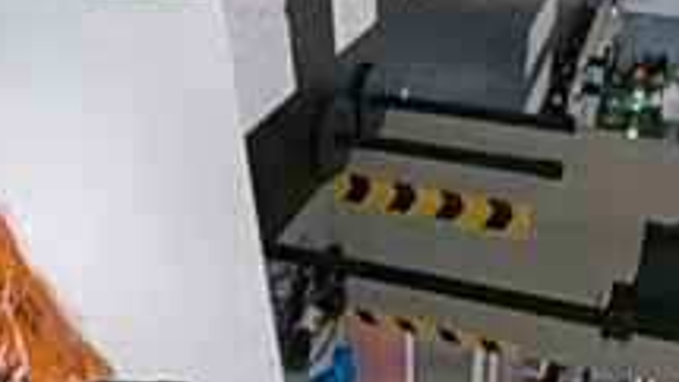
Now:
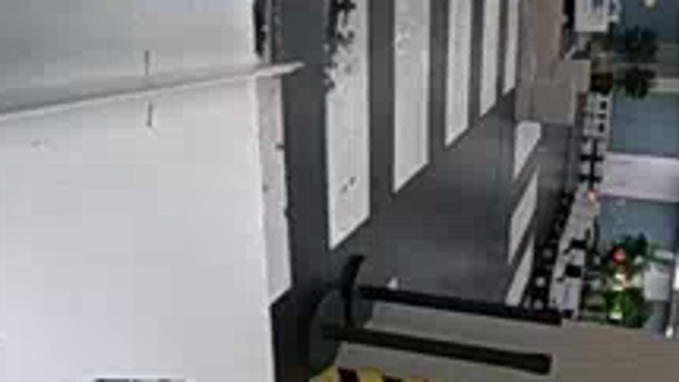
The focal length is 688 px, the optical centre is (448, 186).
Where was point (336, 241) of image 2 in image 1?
[342, 45]
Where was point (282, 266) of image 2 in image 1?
[284, 68]
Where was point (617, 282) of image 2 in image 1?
[635, 101]
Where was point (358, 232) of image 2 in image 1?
[366, 36]
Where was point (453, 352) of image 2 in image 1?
[465, 158]
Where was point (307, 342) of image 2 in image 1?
[317, 149]
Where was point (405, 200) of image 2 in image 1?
[416, 4]
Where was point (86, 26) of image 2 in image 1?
out of view
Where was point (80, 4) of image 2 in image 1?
out of view
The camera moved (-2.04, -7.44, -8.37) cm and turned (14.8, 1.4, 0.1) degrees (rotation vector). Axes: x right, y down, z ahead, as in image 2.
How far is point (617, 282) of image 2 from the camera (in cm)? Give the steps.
In image 1: (635, 101)
Lens distortion: small
Corrected for the turn = (635, 101) rotated by (-14.8, -1.4, -0.1) degrees = (617, 279)
Disparity in y = 279 - 282 = -3 px, too small to triangulate
Estimated depth: about 1099.7 cm
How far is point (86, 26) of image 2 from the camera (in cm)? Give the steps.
In image 1: out of view, so can't triangulate
Estimated depth: about 41.8 cm
